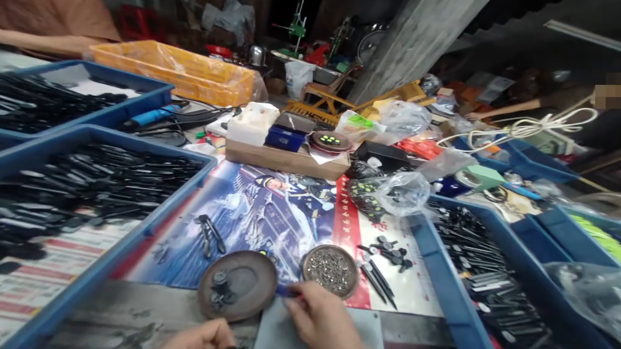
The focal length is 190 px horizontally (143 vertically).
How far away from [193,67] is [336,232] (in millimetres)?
1190

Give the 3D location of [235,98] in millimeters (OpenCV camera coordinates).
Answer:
(-303, -403, 764)

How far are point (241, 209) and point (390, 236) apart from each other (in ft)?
1.250

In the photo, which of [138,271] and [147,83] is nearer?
[138,271]

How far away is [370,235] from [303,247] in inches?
6.92

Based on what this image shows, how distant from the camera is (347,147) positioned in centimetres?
53.6

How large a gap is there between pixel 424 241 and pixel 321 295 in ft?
1.139

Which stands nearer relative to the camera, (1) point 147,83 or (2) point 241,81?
(1) point 147,83

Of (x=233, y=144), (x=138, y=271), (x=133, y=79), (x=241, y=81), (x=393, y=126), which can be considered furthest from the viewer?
(x=393, y=126)

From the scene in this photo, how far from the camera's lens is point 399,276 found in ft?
1.388

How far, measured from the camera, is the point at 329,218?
0.489 metres

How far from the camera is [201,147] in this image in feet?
1.684

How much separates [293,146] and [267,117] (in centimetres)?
11.0

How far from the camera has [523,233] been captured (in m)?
0.717

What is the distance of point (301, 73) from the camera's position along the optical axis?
2.142 m

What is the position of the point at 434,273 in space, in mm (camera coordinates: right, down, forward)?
(272, 287, 439)

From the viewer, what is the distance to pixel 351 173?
63.8 centimetres

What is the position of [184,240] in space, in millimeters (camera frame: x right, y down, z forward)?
(-230, 159, 357)

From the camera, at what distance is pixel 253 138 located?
0.462 metres

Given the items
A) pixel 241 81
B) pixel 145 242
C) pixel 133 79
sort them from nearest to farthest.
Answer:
pixel 145 242 < pixel 133 79 < pixel 241 81

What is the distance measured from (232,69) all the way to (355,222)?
104.4 cm

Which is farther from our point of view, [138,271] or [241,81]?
[241,81]

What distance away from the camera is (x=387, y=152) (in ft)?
2.301
